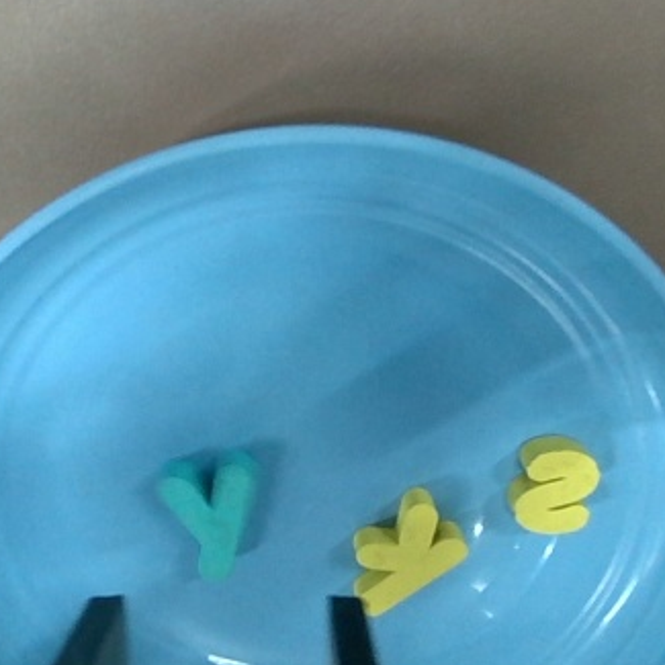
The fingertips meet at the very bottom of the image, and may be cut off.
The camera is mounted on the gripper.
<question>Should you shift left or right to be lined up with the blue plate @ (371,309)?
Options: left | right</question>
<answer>right</answer>
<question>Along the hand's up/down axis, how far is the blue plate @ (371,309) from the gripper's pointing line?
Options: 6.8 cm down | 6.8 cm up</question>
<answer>6.8 cm up</answer>
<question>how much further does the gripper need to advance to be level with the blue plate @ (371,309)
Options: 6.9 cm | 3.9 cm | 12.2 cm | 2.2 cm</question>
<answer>2.2 cm</answer>
